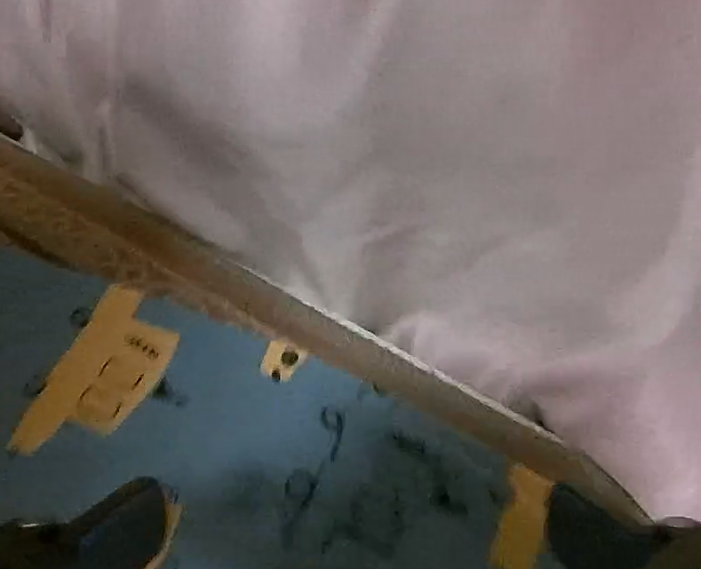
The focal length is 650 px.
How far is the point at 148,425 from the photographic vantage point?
0.238 m

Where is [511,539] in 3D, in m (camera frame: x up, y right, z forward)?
(-0.091, 0.058, 0.225)

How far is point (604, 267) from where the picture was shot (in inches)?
9.69

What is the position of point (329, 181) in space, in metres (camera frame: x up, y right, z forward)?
(0.042, -0.009, 0.273)

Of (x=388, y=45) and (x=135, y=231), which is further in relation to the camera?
(x=135, y=231)

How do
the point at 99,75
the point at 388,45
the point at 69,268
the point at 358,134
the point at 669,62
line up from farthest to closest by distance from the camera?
the point at 99,75, the point at 69,268, the point at 358,134, the point at 388,45, the point at 669,62

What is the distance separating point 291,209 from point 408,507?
0.453 feet

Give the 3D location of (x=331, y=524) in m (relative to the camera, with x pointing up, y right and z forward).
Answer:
(-0.082, -0.006, 0.220)

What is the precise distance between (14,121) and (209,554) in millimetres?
302

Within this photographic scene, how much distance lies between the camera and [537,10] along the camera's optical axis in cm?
18.7

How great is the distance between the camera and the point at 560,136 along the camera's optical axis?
0.710 feet

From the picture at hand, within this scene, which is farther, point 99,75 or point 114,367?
point 99,75

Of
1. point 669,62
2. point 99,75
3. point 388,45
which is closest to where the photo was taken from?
point 669,62

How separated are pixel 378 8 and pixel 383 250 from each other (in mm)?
115

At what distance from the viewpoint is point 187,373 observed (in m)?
0.257

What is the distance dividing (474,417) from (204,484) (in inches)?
4.35

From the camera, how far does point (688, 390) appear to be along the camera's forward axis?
9.59 inches

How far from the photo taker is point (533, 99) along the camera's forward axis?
0.688 ft

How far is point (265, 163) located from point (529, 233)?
11.2 centimetres

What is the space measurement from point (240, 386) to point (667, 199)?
172 mm

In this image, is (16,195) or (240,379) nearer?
(240,379)

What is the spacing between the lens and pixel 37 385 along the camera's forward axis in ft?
0.794

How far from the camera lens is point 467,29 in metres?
0.199
